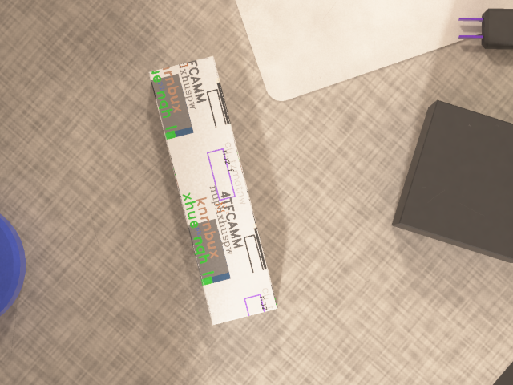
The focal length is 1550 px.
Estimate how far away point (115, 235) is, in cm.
111.6
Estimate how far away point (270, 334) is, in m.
1.113
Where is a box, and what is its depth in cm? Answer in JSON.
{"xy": [212, 190], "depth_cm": 107.9}
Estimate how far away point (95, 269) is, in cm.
111.5
